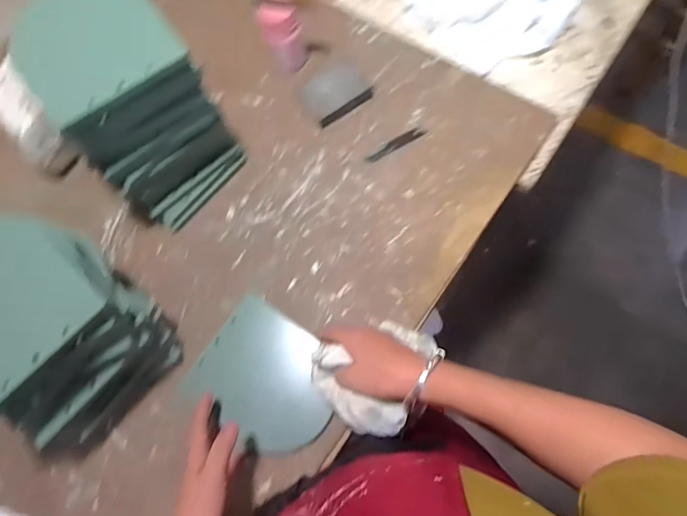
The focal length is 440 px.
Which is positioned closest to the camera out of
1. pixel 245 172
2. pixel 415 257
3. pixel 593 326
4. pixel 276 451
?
pixel 276 451

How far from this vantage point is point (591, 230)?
1.416 m

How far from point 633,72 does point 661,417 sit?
110.6 centimetres

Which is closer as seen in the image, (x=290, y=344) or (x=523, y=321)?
(x=290, y=344)

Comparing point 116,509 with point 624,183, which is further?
point 624,183

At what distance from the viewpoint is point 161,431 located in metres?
0.540

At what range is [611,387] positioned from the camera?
1355 millimetres

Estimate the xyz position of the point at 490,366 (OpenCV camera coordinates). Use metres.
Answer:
(0.501, 0.369, 1.499)

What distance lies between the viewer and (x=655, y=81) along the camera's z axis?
1442mm

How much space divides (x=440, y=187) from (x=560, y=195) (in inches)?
41.04

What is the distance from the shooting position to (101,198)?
0.663 metres

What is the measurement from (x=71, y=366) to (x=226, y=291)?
0.203m

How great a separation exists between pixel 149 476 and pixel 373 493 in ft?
1.164

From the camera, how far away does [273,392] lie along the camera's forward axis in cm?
54.1

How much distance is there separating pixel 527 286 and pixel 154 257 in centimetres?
127.0

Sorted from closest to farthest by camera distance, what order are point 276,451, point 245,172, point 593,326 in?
1. point 276,451
2. point 245,172
3. point 593,326

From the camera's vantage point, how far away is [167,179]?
575mm

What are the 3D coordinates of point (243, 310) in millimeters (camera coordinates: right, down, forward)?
(-131, 69, 576)

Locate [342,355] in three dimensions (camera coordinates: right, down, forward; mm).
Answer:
(-1, 102, 459)

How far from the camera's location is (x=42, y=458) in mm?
536

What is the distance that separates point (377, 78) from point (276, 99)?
0.524 feet

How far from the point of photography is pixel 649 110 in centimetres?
147.7

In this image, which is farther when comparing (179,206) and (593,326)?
(593,326)
